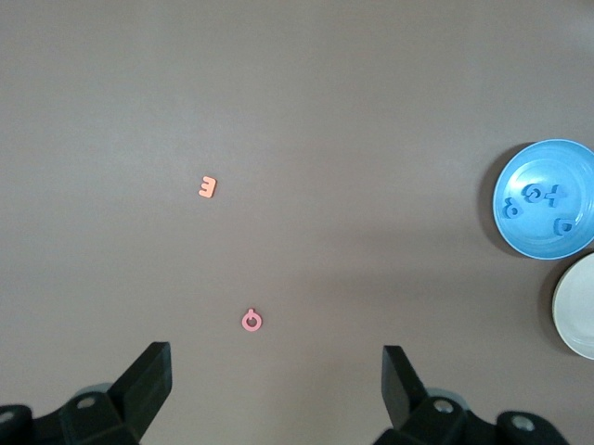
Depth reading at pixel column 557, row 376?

approximately 0.646 m

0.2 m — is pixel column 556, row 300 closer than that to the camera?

no

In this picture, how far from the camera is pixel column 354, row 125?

approximately 0.588 m

